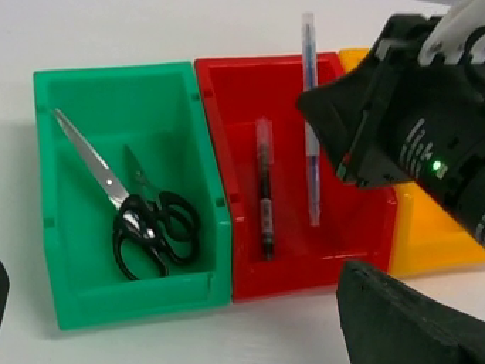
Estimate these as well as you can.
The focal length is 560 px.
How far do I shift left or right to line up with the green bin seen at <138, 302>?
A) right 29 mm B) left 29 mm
B)

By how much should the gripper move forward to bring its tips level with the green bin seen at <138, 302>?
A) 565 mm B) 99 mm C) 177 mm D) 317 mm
B)

